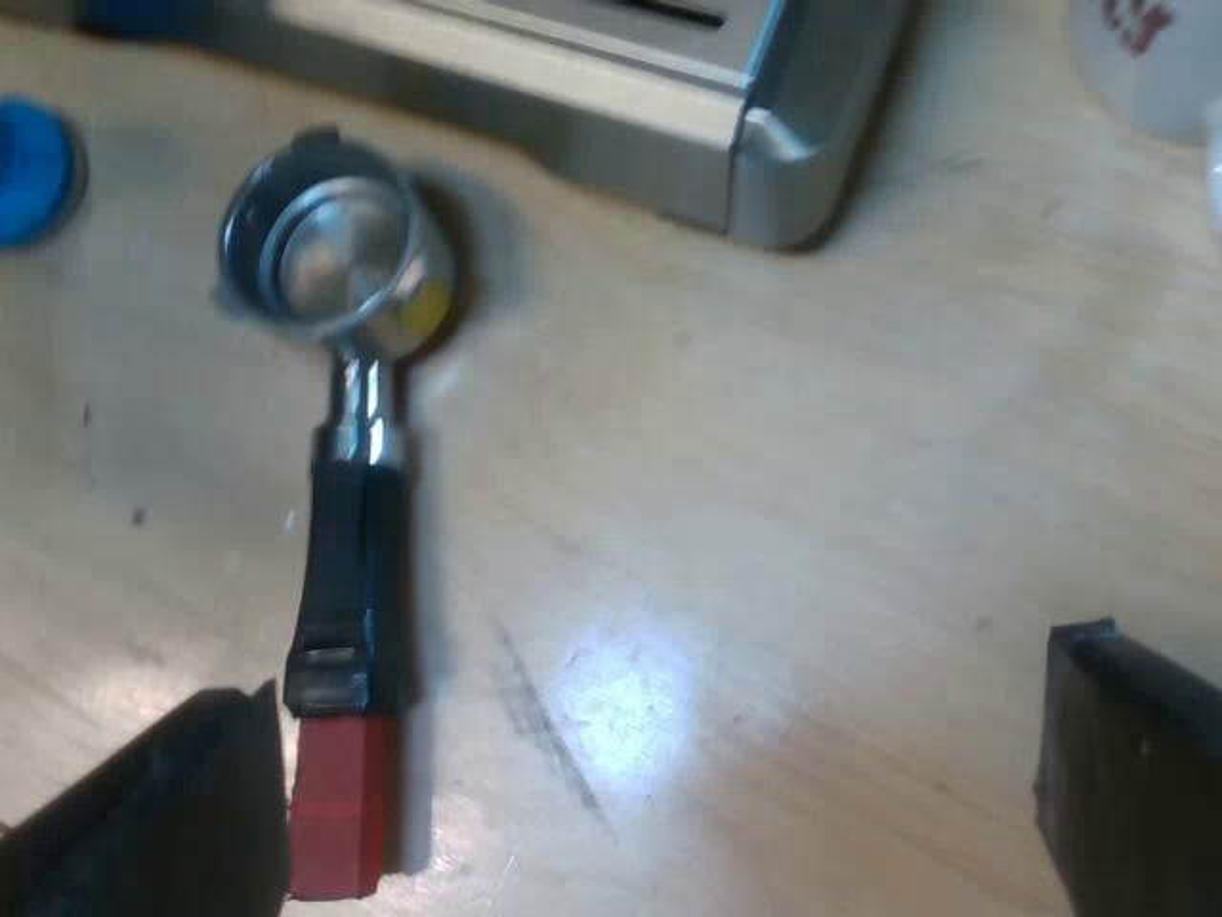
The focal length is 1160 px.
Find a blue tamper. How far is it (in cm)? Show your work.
Position in the image: (29, 169)
Opposite edges: (43, 104), (43, 239)
Apparent span = 239 - 104 = 135 px
True span ≈ 4.3 cm
Distance = focal length * true span / apparent span = 1160 * 4.3 / 135 = 36.9 cm
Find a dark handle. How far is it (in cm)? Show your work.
Position in the image: (354, 556)
Opposite edges: (350, 463), (350, 713)
Apparent span = 713 - 463 = 250 px
True span ≈ 6.9 cm
Distance = focal length * true span / apparent span = 1160 * 6.9 / 250 = 32.0 cm
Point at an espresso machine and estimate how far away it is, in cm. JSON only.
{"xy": [650, 86], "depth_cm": 29.5}
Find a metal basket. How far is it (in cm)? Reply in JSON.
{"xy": [340, 260], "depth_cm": 34.3}
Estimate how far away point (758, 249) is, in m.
0.341
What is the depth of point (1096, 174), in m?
0.328
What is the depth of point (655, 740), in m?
0.319
